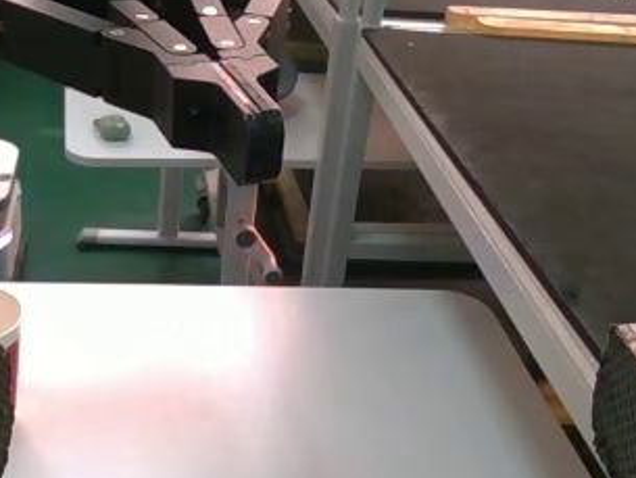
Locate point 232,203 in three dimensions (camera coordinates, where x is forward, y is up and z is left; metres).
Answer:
(1.521, 0.058, 0.146)

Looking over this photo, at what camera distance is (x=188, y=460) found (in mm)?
707

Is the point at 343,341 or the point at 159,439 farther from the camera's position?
the point at 343,341

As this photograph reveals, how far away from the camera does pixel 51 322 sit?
0.841 m

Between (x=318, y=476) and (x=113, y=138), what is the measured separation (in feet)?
2.574

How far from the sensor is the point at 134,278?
2267 mm

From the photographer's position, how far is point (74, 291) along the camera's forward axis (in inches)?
35.16

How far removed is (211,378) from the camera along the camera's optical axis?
80.1 centimetres

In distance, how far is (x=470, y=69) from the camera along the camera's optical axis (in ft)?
3.194

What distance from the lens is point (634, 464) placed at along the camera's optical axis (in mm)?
138

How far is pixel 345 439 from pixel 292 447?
1.83 inches

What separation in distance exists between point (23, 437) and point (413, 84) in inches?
19.79

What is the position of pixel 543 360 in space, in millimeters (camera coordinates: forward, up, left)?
(590, -78, -142)

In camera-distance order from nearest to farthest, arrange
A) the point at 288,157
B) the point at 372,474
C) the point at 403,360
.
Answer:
the point at 372,474
the point at 403,360
the point at 288,157

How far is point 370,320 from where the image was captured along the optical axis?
907 millimetres

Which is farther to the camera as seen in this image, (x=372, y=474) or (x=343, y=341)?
(x=343, y=341)

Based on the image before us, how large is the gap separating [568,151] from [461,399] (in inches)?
9.21

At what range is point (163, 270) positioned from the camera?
7.606ft

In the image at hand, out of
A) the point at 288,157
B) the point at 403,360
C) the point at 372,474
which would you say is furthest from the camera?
the point at 288,157

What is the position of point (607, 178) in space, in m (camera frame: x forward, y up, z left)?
(0.758, 0.048, -0.231)

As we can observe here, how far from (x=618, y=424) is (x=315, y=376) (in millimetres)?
687

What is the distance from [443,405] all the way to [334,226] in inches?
17.25
